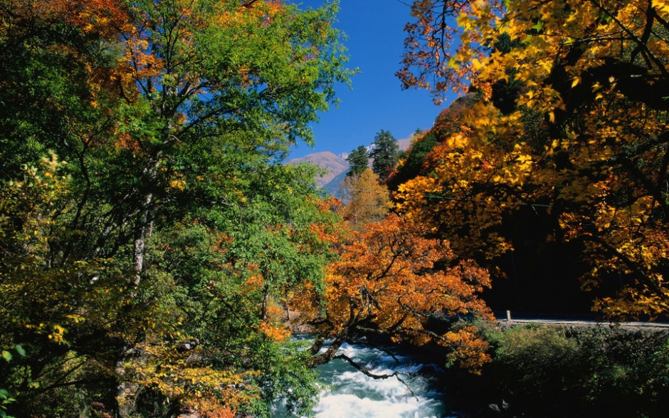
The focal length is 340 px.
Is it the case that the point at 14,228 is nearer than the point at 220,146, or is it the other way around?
the point at 14,228

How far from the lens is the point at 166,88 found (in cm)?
668

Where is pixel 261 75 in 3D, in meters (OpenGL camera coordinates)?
(-1.16, 2.12, -5.46)

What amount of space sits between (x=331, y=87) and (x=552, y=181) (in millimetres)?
3994

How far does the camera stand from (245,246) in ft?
17.5

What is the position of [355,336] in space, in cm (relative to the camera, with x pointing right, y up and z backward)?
(70, -424, -1148)

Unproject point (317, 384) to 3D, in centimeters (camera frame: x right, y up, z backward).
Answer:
(-45, -455, -891)

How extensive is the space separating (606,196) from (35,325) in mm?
6524

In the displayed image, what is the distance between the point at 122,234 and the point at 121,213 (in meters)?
0.76

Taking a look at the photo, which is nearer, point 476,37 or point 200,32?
point 476,37

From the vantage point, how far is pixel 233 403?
6727mm

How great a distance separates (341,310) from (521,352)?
7120 mm

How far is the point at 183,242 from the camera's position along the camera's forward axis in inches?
421

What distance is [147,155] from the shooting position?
556 centimetres

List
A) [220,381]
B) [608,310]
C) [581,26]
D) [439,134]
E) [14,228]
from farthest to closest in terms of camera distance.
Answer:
[439,134] → [220,381] → [608,310] → [14,228] → [581,26]

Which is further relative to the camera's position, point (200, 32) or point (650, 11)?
point (200, 32)

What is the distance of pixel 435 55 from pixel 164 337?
8.58 metres

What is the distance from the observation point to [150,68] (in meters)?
7.14

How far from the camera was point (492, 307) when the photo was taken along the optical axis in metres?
22.8

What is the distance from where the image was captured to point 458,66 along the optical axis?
240 centimetres

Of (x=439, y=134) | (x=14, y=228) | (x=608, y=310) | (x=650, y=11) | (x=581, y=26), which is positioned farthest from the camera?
(x=439, y=134)

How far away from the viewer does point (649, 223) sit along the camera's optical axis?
436 centimetres

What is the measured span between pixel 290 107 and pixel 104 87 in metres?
4.33
